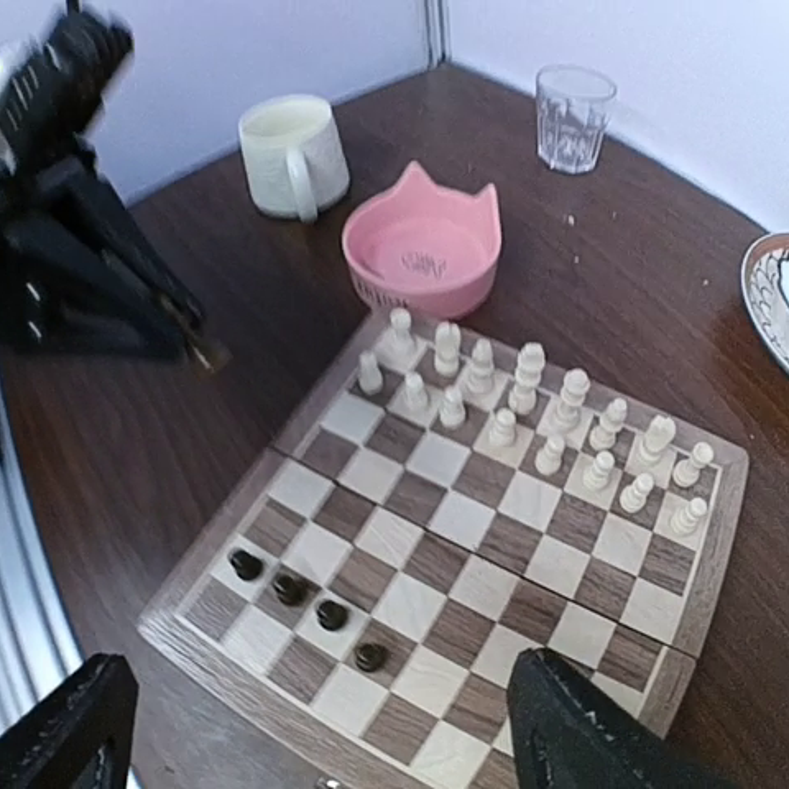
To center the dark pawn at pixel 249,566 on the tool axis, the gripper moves 3.8 cm left and 12.1 cm down.
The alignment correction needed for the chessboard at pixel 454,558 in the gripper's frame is 7.5 cm right and 11.5 cm down.
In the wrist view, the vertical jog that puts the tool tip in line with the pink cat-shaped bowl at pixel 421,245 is 1.5 cm up.
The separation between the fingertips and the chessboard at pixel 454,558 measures 21.7 cm.
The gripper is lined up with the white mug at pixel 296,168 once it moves 1.8 cm left and 7.9 cm up.
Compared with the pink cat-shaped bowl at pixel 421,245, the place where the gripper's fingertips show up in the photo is lower.
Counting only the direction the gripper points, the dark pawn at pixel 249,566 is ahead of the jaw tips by 17.0 cm.
